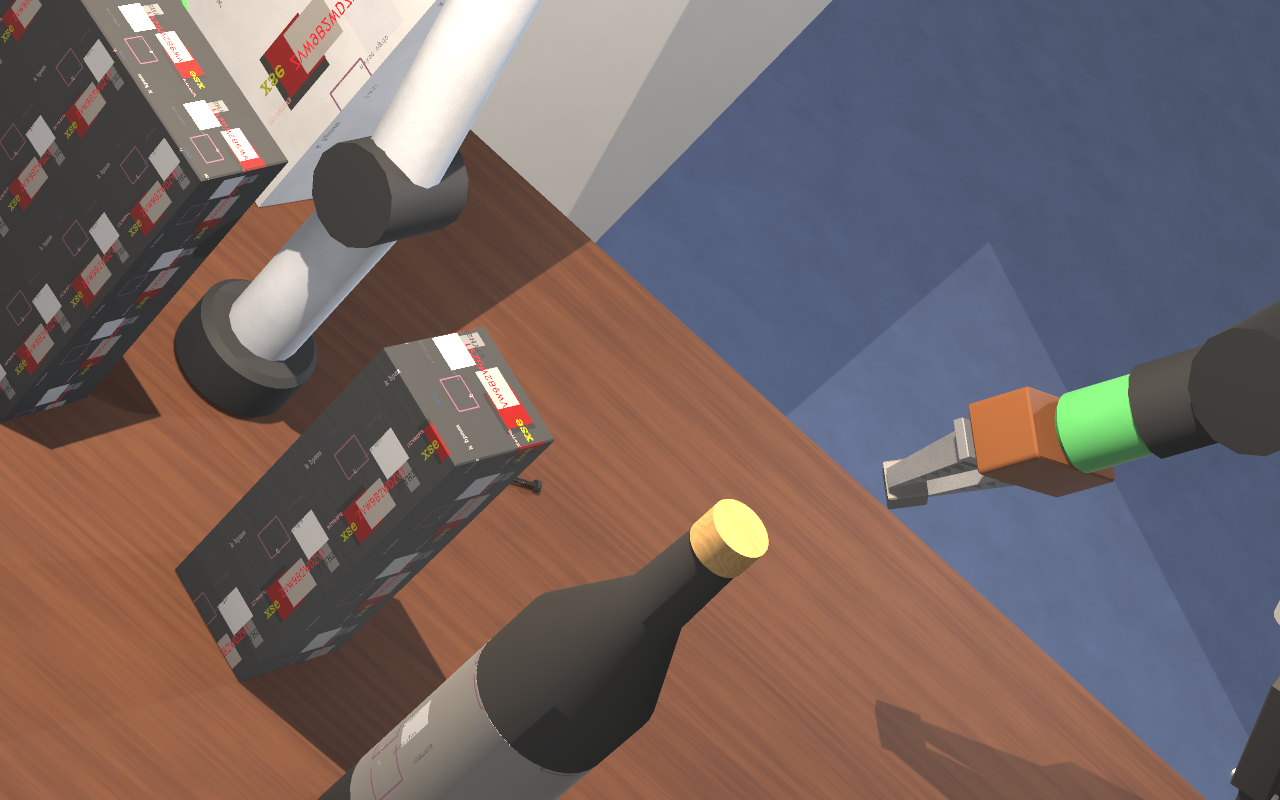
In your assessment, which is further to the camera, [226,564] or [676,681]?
[676,681]

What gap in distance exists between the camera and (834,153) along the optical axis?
11.594 feet

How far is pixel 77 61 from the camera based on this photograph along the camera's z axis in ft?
4.780

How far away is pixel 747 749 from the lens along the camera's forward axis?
1741 millimetres

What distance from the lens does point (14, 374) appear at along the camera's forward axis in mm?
1531

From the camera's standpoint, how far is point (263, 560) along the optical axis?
4.977 feet

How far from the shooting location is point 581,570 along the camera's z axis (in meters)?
1.743

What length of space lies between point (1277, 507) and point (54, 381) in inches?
93.45

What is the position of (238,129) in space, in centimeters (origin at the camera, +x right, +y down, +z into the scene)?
(-18.8, -12.6, 146.0)

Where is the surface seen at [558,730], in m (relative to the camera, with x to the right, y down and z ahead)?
(-0.036, 0.148, 1.398)

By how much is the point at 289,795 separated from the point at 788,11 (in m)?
1.504

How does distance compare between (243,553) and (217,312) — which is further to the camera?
(217,312)

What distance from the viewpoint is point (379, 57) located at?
167.6cm

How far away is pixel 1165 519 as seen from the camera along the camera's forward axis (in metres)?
3.511

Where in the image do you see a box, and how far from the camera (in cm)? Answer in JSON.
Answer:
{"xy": [363, 500], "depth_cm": 146.6}

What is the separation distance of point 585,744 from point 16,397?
34.7 cm

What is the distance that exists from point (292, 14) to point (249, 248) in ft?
0.431

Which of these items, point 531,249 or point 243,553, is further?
point 531,249
